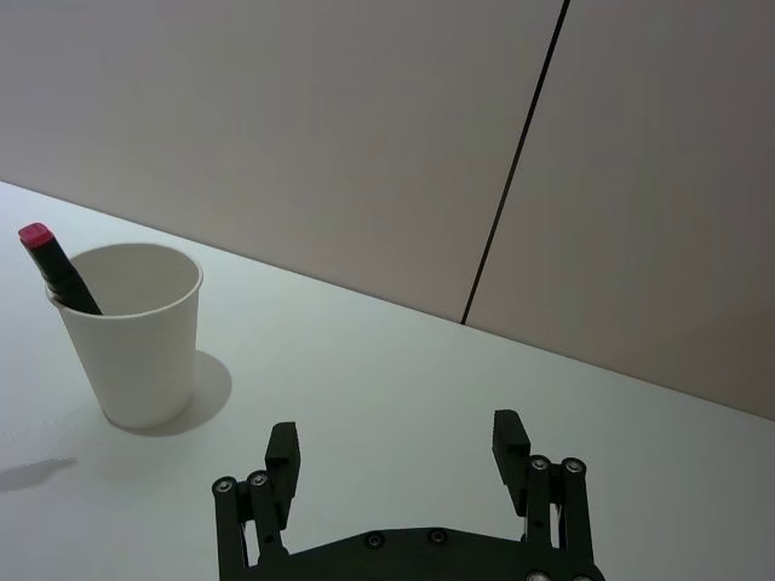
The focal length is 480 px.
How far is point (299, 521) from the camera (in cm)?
31.5
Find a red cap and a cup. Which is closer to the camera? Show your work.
Red cap: pixel (33, 235), depth ≈ 24.2 cm
Cup: pixel (136, 350), depth ≈ 28.8 cm
Depths: 24.2 < 28.8
Closer to the camera: red cap
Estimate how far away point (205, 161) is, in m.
0.503
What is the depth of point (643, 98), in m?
0.355
